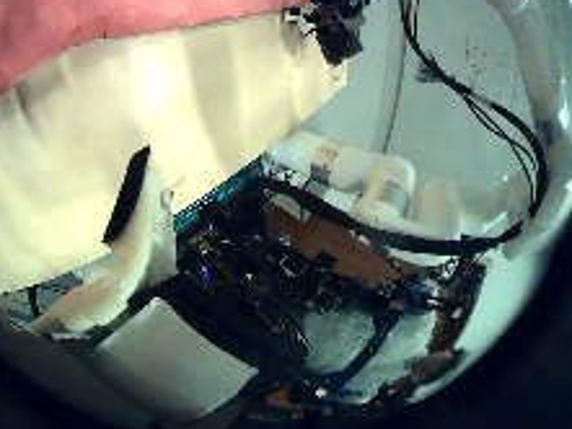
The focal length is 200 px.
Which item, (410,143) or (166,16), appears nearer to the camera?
(166,16)

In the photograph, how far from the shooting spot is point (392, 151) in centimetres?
122.2

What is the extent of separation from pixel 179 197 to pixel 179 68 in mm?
192

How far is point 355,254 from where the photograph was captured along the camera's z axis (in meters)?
1.740

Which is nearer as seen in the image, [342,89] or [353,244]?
[342,89]

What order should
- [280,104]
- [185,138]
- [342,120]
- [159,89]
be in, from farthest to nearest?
[342,120]
[280,104]
[185,138]
[159,89]

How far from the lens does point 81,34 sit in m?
0.047

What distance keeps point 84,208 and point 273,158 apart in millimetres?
391

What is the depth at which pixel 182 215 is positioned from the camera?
0.377 metres

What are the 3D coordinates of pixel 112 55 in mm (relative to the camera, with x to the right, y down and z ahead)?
(-161, -121, 92)

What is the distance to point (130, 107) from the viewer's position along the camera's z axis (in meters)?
0.143

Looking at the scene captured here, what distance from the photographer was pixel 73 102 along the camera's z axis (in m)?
0.096

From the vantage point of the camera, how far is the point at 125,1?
4.9cm

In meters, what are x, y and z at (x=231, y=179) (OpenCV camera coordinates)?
(-0.115, -0.070, 0.424)

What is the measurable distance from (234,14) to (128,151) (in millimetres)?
221

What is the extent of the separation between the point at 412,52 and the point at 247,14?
3.193 feet

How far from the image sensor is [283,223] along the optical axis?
72.14 inches

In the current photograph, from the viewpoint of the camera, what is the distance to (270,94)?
30.2 centimetres

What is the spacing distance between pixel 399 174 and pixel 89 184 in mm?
456

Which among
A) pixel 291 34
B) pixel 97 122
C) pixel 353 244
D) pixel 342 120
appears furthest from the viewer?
pixel 353 244

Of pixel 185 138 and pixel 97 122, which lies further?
pixel 185 138

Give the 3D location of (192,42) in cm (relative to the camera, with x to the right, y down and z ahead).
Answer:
(-10.3, -18.0, 14.1)

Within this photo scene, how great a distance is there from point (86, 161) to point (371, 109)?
50.73 inches
